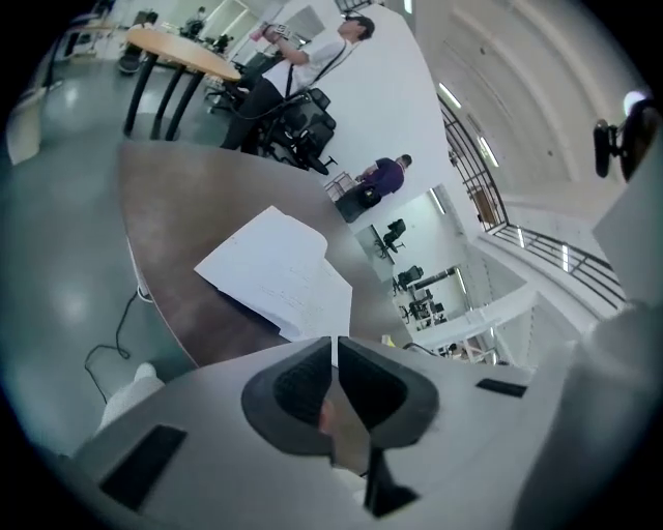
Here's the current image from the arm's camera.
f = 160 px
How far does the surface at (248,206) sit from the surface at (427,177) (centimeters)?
283.0 centimeters.
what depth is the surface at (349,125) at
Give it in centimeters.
208.7 centimeters.
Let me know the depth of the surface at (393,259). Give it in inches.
206.6 inches.
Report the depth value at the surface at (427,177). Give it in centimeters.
214.7 centimeters.
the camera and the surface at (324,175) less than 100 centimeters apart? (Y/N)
N.
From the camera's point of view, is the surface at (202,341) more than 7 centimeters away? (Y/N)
Y.
